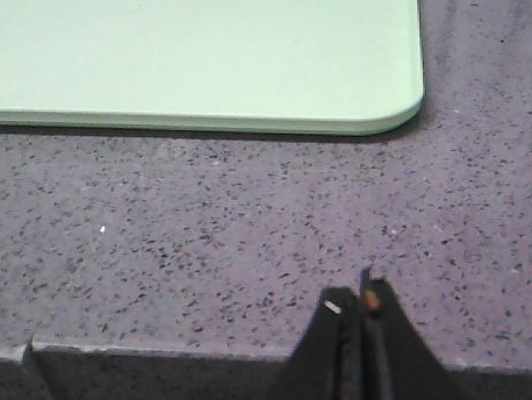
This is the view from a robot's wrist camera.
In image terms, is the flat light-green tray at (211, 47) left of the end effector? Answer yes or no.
yes
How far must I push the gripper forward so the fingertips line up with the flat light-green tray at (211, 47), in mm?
282 millimetres
